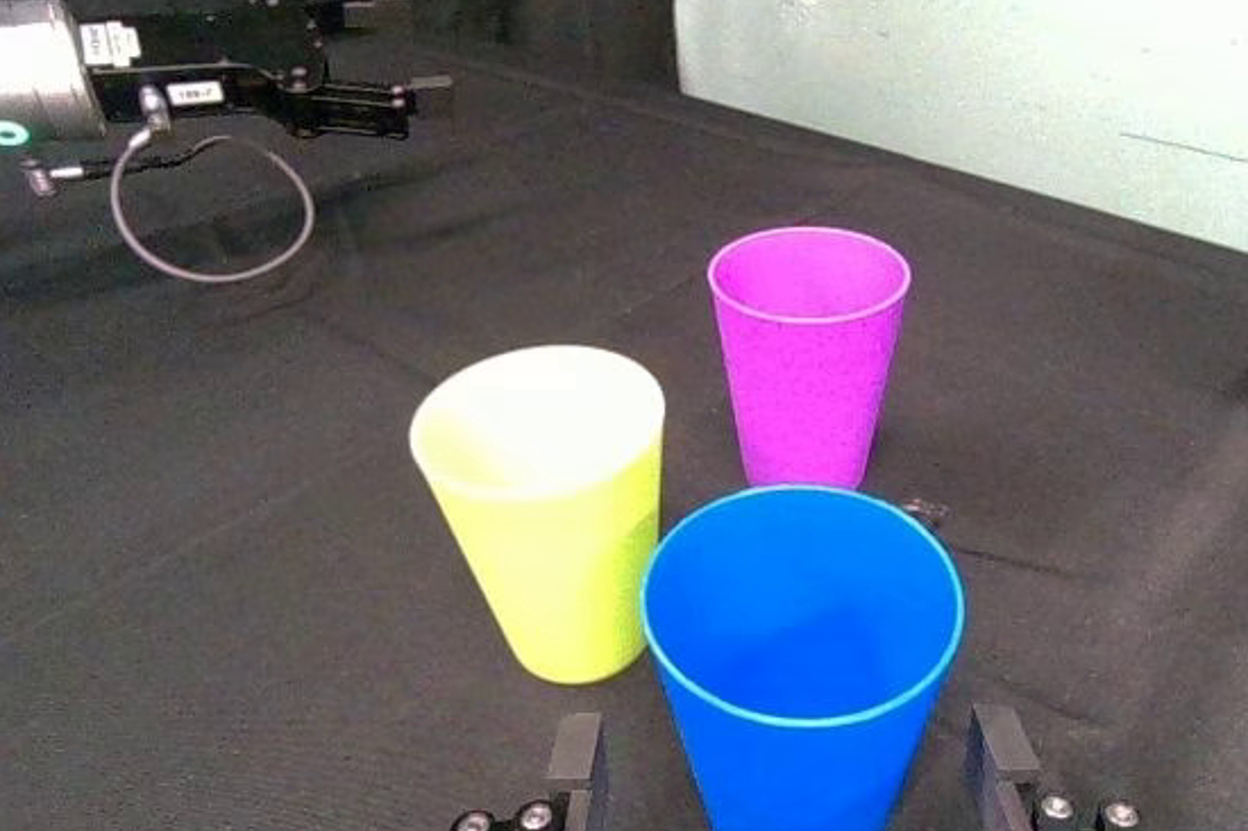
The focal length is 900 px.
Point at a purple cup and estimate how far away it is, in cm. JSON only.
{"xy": [804, 296], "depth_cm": 31.9}
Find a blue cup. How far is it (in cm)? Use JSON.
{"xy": [799, 605], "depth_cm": 21.8}
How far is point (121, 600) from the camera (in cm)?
29.0
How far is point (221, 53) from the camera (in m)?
0.396
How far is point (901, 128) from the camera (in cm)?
87.6
